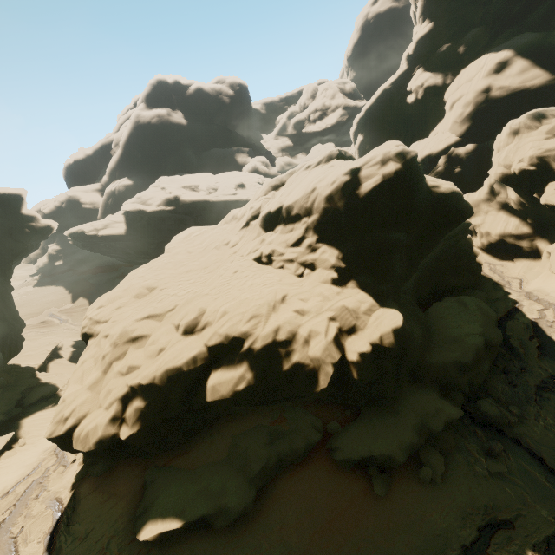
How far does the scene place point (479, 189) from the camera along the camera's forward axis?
27.7 meters

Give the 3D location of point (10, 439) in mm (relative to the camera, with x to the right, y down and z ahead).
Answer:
(-20180, 12239, 21000)

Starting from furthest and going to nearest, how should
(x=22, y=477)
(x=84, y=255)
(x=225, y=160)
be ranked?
(x=225, y=160), (x=84, y=255), (x=22, y=477)

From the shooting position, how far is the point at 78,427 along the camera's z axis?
11.5 m

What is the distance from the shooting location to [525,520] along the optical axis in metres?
8.46

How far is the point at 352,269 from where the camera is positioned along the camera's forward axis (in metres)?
12.6

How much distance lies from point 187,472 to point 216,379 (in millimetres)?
3992

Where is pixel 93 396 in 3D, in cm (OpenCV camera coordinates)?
(-816, 528, 1228)

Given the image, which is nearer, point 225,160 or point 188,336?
point 188,336

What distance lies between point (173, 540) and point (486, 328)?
1640cm

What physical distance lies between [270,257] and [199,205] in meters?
36.1

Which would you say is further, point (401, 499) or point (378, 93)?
point (378, 93)

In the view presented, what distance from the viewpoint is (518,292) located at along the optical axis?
19984mm

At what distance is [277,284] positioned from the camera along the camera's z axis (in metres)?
12.7

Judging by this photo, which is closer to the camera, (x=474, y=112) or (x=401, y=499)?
(x=401, y=499)

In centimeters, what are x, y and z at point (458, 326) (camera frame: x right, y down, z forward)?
(934, 253, 1433)

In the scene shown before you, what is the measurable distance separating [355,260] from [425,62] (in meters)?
38.6

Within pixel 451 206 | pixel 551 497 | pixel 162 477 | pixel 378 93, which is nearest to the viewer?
pixel 551 497

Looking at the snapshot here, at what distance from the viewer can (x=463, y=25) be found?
33531 millimetres

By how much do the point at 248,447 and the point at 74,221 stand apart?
83.2 meters

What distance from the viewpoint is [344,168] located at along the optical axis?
43.3 feet

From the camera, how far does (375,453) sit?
10062 mm

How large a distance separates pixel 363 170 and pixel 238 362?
10.0m
